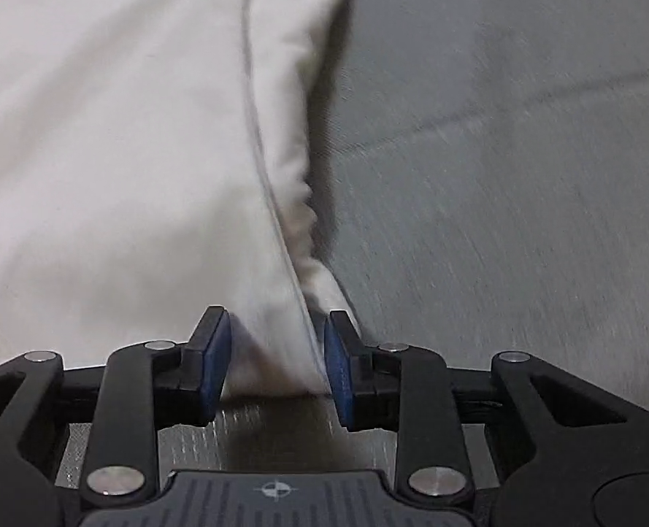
Is the spot at pixel x=535, y=351 located more distant from the camera compared to the spot at pixel x=324, y=168? Write 1 for yes and 0 for no.
0

camera to the spot at pixel x=156, y=191 distance pls
Reply in plain English.
The range from the camera to the spot at pixel x=156, y=191 is 0.176 metres.

Find a grey cover and give the pixel.
x=575, y=142

